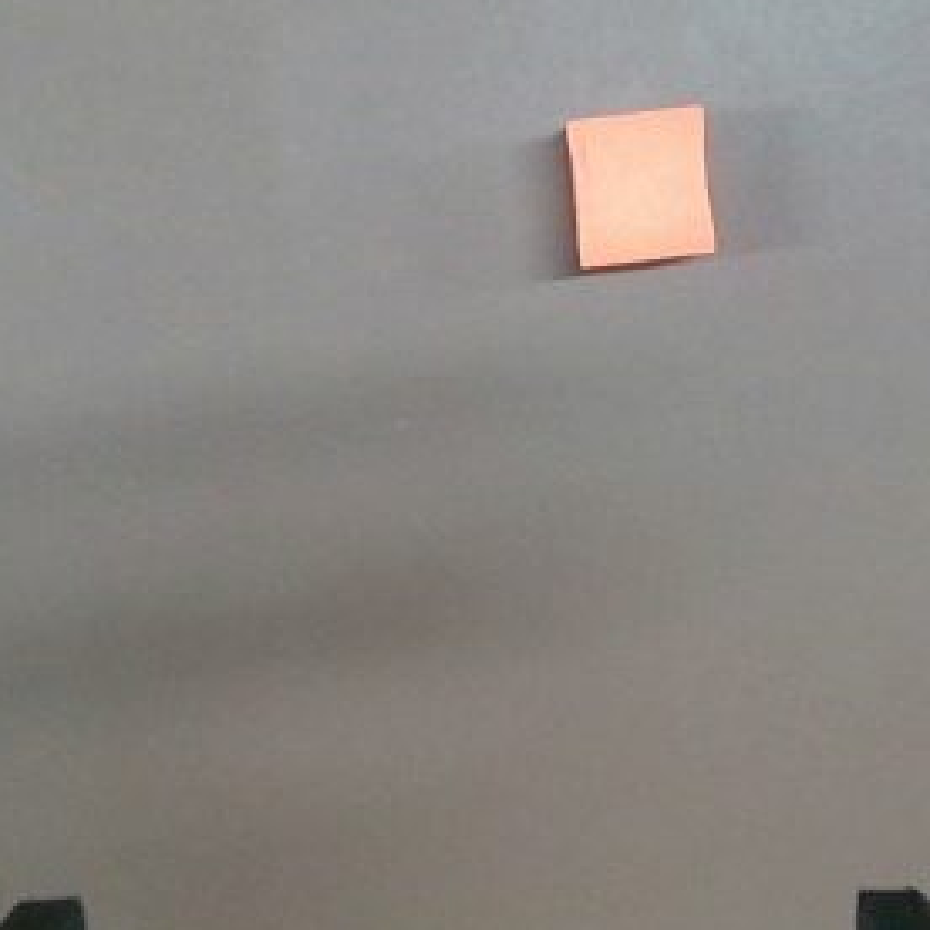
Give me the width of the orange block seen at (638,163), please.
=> approximately 5.6 centimeters
